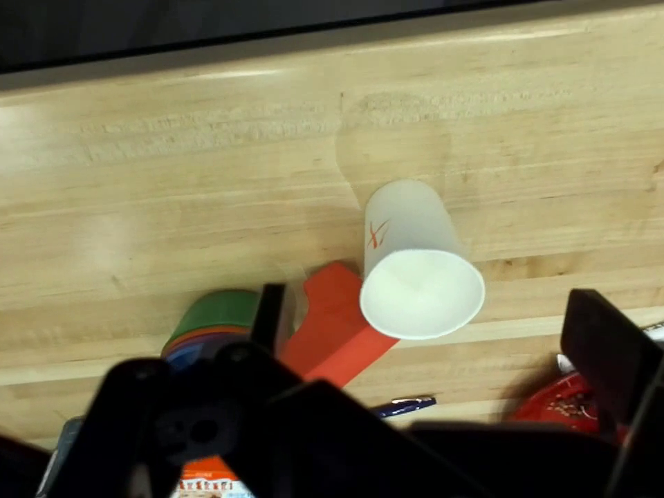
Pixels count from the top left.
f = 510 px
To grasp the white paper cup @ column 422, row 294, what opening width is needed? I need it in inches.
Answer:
Approx. 2.6 in.
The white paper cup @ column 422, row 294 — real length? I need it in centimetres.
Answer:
Approx. 10.5 cm.
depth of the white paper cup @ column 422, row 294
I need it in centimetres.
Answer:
Approx. 33.9 cm.
